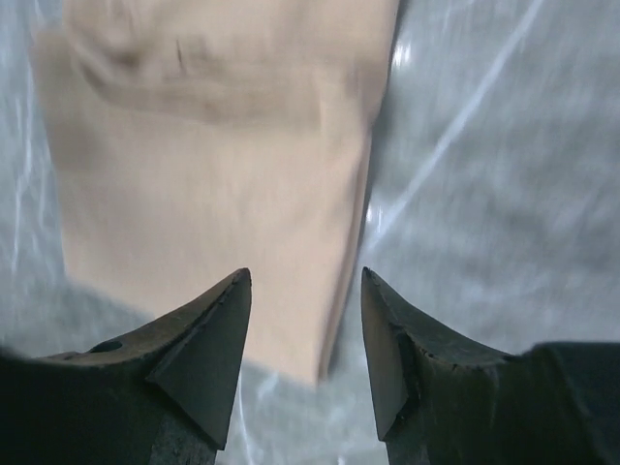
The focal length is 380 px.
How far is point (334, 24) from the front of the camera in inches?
7.48

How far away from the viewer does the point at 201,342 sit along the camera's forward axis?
0.09 m

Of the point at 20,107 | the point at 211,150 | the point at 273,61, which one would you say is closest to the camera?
the point at 273,61

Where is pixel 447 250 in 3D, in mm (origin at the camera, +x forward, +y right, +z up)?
(211, 72, -11)

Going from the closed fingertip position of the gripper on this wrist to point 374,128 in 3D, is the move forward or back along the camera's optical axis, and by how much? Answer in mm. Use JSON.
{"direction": "forward", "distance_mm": 57}

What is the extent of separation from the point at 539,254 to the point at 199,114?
211 mm

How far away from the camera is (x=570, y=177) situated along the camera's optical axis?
0.583ft

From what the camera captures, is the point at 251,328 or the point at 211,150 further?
the point at 251,328

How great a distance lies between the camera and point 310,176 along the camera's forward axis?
0.735 ft

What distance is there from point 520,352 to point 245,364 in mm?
195

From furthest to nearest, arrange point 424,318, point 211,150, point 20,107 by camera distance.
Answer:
point 20,107 → point 211,150 → point 424,318

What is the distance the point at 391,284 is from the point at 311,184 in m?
0.08

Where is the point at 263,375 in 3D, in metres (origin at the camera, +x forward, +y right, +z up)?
(0.294, -0.042, -0.112)

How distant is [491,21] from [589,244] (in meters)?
0.12

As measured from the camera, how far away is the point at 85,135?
288 mm

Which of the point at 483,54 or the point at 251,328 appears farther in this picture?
the point at 251,328

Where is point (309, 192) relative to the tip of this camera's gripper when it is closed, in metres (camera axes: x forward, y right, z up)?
(0.078, 0.000, 0.041)

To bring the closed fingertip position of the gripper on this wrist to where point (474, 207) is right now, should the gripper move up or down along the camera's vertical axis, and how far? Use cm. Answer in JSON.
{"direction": "up", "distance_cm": 3.0}

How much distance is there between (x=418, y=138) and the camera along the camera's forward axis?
0.20 m

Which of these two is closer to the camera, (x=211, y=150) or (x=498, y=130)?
(x=498, y=130)

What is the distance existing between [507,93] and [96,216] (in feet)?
0.97

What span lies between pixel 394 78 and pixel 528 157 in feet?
0.25

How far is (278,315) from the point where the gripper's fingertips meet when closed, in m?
0.12

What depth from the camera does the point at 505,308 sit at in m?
0.21

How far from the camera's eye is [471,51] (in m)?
0.18

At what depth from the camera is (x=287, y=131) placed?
0.721 feet

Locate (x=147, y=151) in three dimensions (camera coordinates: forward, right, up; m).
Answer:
(0.262, -0.117, 0.055)
